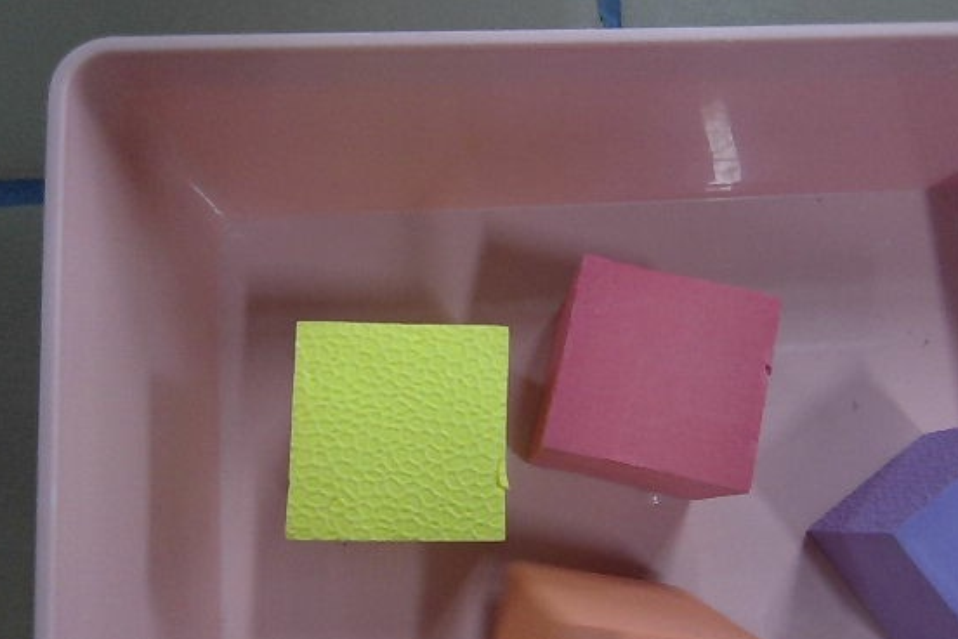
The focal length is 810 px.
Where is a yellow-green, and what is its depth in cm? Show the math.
Position in the image: (400, 403)
Edges: (395, 539), (399, 325)
Size in pixels = √((399 − 395)² + (539 − 325)²) = 214 px
Real size ≈ 6.0 cm
Depth = focal length × real size / size in pixels = 810 × 6.0 / 214 = 22.7 cm
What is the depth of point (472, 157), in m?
0.271
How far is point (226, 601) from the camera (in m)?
0.274
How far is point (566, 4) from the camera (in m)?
0.329
